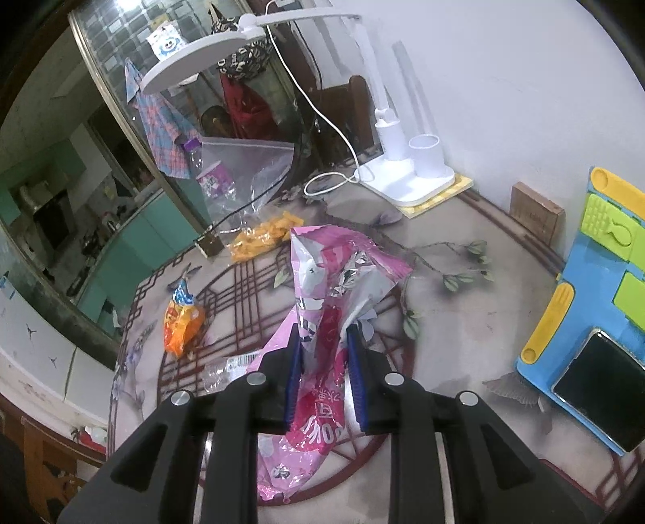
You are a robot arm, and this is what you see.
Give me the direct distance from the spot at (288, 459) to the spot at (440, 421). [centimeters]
~8.1 centimeters

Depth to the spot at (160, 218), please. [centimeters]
223.1 centimeters, roughly.

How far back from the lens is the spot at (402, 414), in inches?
Roughly 2.4 inches from the viewpoint.

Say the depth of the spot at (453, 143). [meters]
I'd estimate 0.364 meters.

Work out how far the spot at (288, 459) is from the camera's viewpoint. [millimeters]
About 99 millimeters.

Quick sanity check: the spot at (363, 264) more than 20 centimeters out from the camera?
No

